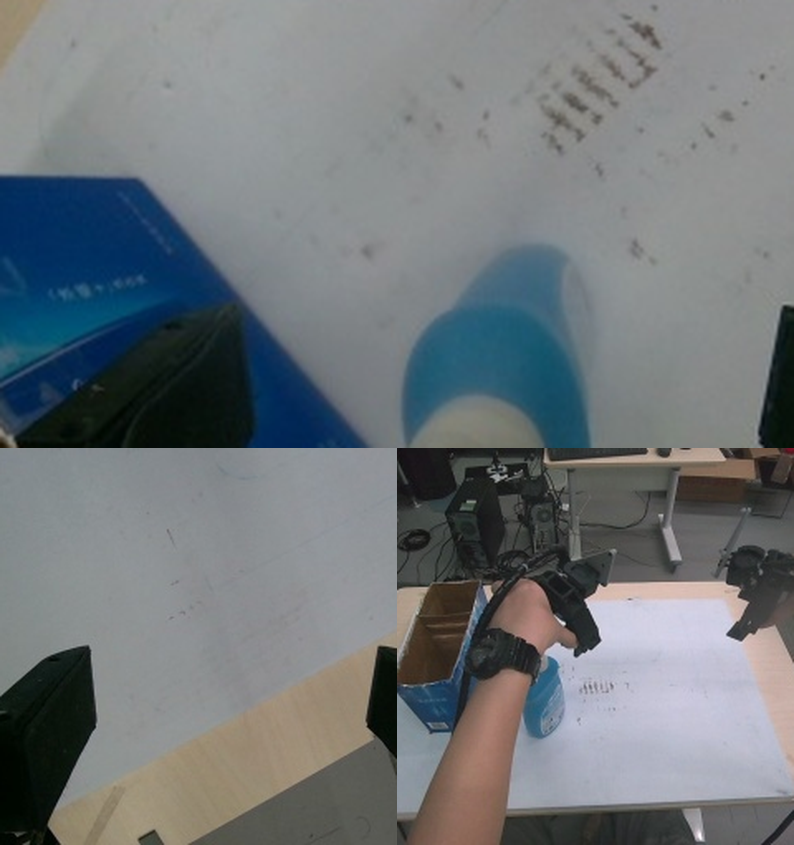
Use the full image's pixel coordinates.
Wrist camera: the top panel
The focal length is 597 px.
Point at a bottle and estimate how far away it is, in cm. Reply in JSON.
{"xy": [504, 402], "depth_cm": 14.4}
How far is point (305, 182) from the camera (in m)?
0.336
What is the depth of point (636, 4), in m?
0.280
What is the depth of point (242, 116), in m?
0.339
